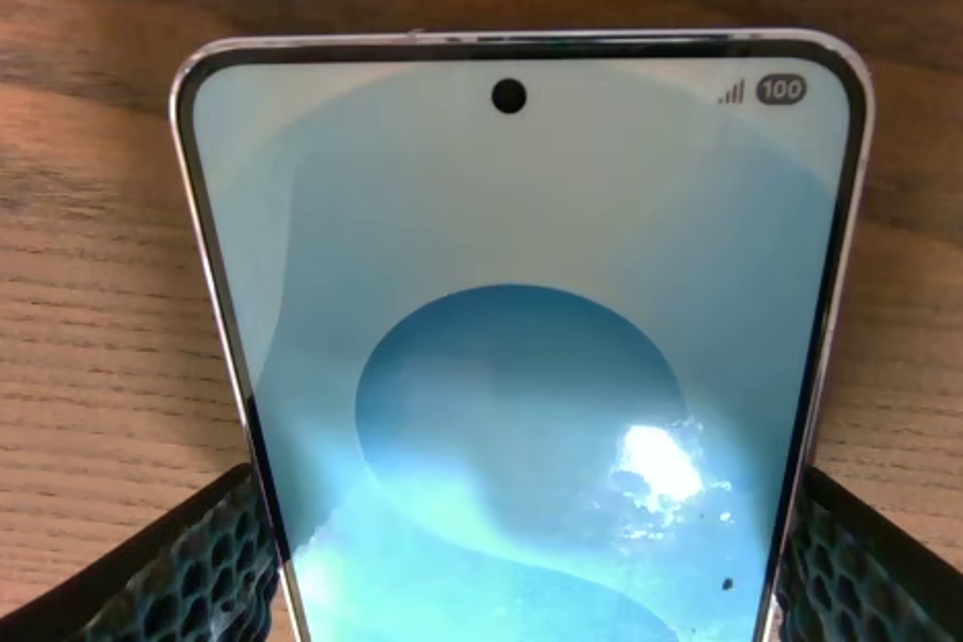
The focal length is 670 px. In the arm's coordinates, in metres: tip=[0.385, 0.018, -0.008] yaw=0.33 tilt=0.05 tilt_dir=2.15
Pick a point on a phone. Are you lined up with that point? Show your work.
Phone: pixel (523, 219)
Where the gripper would land: (510, 509)
Offset right in the picture ≈ 0.001 m
Offset up in the picture ≈ 0.047 m
Picture right, in the arm's axes = (cos(yaw), sin(yaw)) = (cos(0.33), sin(0.33)) = (0.946, 0.324)
Picture up, in the arm's axes = (-sin(yaw), cos(yaw)) = (-0.324, 0.946)
Move = offset right * picture right + offset up * picture up = 0.001 * (0.946, 0.324) + 0.047 * (-0.324, 0.946) = (-0.014, 0.045) m
Goal = tip + move = (0.385, 0.018) + (-0.014, 0.045) = (0.371, 0.063) m
Distance to move = sqrt((-0.014)^2 + 0.045^2) = 0.047 m
Lined up (within 0.02 m)? 0.047 >= 0.02, so no
